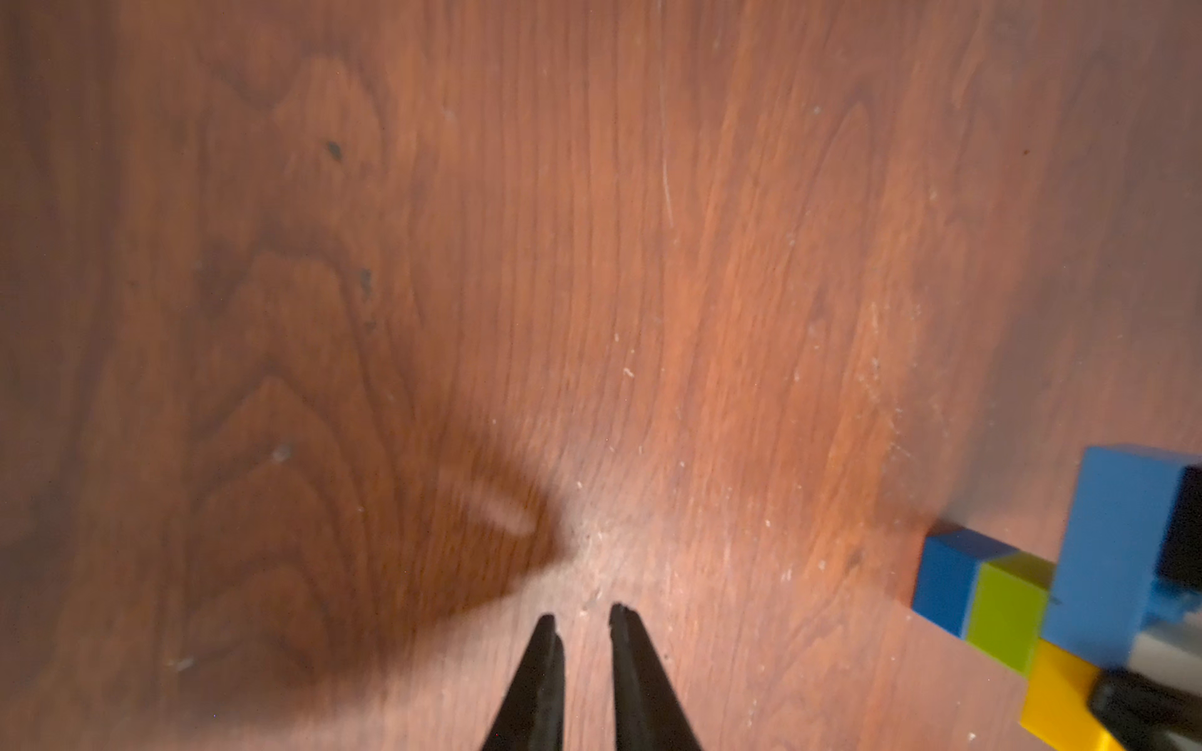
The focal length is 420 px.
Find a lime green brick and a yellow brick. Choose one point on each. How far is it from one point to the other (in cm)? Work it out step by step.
Lime green brick: pixel (1016, 577), depth ~ 14.8 cm
Yellow brick: pixel (1058, 718), depth ~ 13.4 cm
Offset across the image ~ 3.6 cm
Depth offset = 14.8 - 13.4 = 1.4 cm
Total distance = sqrt(offset across the image**2 + depth offset**2) = sqrt(3.6**2 + 1.4**2) = 3.9 cm
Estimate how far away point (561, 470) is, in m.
0.105
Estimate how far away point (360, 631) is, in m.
0.093
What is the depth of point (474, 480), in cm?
9.7
